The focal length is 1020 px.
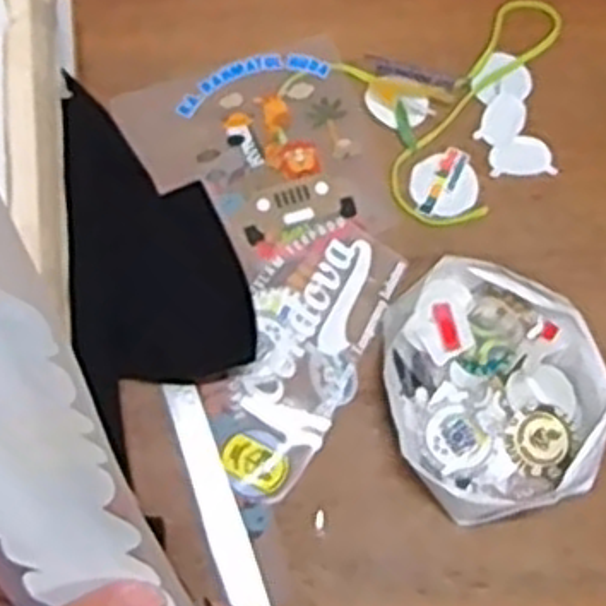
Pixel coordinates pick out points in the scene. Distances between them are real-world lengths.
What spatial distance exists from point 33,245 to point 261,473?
10.36 inches

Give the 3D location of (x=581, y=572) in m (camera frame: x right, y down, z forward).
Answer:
(0.213, 0.207, 0.803)

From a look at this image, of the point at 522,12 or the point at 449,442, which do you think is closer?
the point at 449,442

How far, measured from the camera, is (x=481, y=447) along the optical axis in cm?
80.9

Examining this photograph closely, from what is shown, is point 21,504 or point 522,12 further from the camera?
point 522,12

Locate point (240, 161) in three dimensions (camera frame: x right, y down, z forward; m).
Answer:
(-0.054, -0.123, 0.883)

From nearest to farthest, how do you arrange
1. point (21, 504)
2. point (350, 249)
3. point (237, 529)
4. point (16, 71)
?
point (21, 504)
point (16, 71)
point (237, 529)
point (350, 249)

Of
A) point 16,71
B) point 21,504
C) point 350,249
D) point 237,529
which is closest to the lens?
point 21,504

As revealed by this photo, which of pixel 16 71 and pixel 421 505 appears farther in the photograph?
pixel 421 505

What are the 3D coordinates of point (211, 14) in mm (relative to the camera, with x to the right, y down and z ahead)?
(-84, -264, 925)

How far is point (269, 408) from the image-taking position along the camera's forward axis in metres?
0.818

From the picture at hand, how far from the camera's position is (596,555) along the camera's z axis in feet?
2.644

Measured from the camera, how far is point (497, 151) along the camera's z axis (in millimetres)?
898

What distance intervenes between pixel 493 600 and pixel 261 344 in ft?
0.870

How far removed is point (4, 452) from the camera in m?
0.301

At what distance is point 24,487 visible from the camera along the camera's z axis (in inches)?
12.15

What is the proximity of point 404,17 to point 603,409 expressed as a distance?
1.307 feet

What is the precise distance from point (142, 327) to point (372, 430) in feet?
0.656

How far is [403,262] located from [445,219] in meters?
0.055

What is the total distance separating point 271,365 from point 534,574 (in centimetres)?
25.9

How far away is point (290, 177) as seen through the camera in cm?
88.2

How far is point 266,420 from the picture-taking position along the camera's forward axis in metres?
0.815

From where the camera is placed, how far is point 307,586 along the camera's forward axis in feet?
2.579
